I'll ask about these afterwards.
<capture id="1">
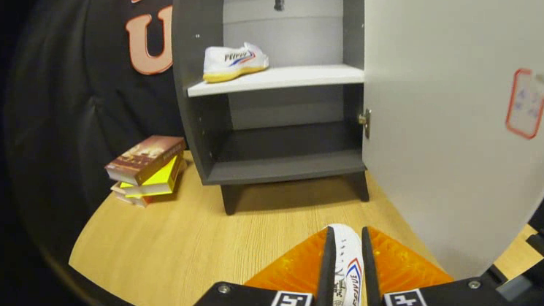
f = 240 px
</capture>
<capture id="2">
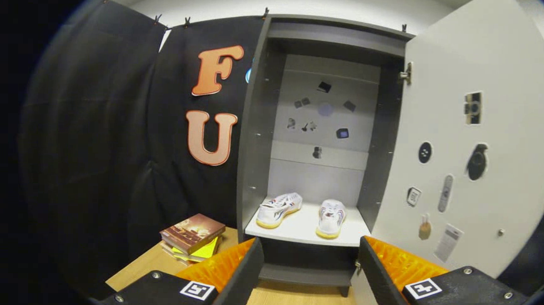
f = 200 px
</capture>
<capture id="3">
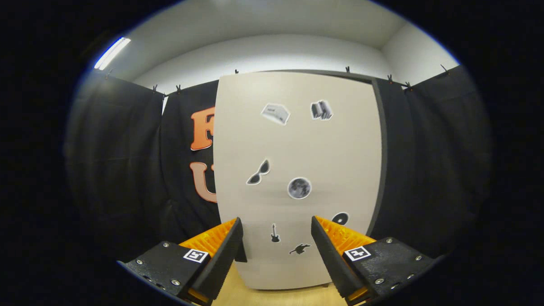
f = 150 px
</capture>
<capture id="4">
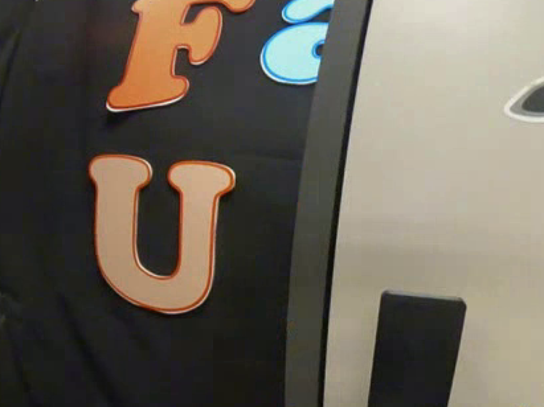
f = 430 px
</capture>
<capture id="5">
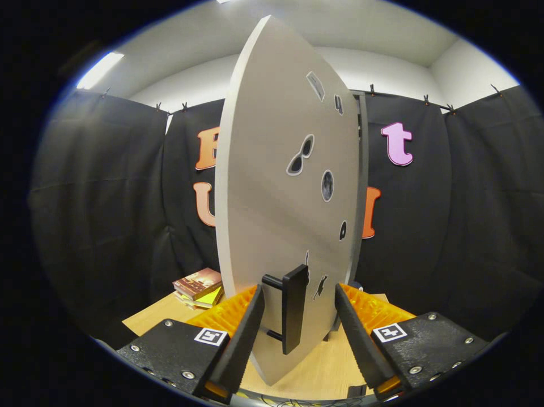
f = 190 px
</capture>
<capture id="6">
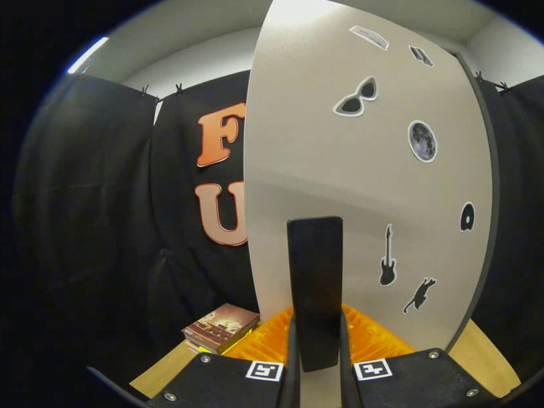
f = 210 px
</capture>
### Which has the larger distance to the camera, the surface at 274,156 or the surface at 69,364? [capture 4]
surface at 69,364

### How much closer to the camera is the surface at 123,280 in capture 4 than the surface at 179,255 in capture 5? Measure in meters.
0.302

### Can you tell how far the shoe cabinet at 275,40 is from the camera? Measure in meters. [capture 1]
0.580

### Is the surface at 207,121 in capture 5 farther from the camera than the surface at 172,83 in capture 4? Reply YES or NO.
YES

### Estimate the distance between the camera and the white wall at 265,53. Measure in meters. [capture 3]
0.862

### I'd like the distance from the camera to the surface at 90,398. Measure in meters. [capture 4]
0.850

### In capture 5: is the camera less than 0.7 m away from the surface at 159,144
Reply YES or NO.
NO

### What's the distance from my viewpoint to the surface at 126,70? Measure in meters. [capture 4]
0.810

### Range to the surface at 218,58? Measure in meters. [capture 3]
0.919

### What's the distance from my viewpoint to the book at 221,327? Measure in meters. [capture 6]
0.552

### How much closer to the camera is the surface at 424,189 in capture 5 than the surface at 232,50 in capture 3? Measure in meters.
0.214

